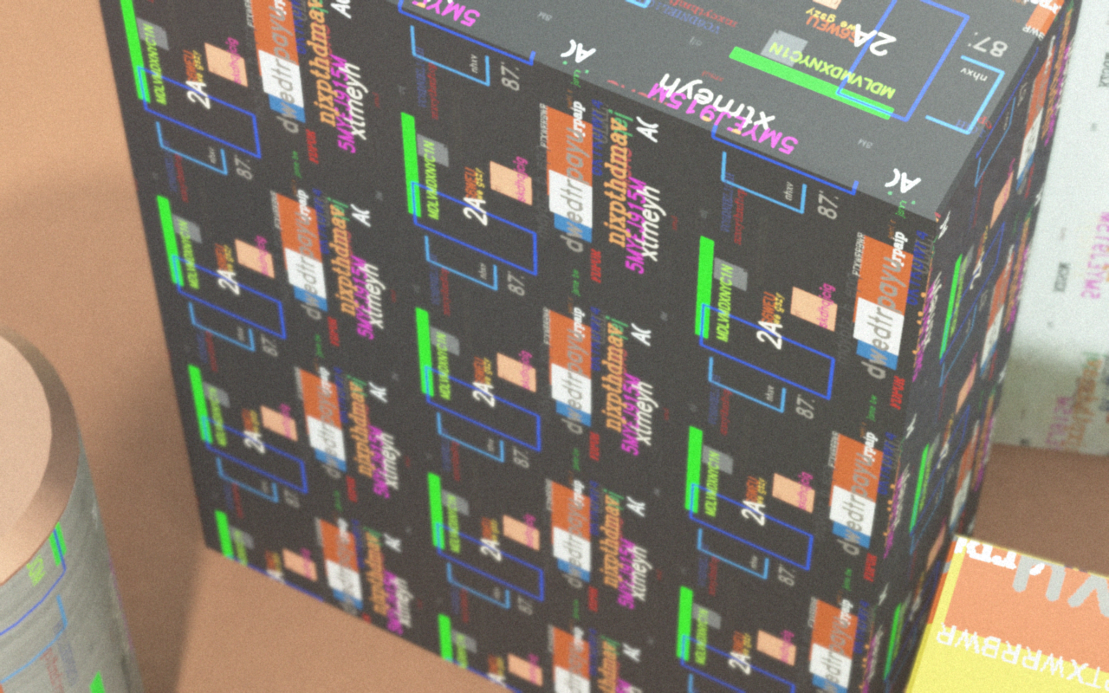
Depth to the surface at 676,205, please. Answer in centimeters. Answer in JSON. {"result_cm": 45.2}
How far do you reckon the surface at 27,165 is from the surface at 388,611, in centimeters? Answer in JSON. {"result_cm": 15.2}
So how much further back is the surface at 27,165 than the surface at 830,622, then, in centimeters? Answer in JSON. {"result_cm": 16.4}
From this vantage point, how far off is the surface at 261,547, in centimeters? Answer in JSON. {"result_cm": 61.4}
Find the distance between the surface at 833,692 and the camera. Answer in centimeters. Answer in JSON. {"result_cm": 54.2}
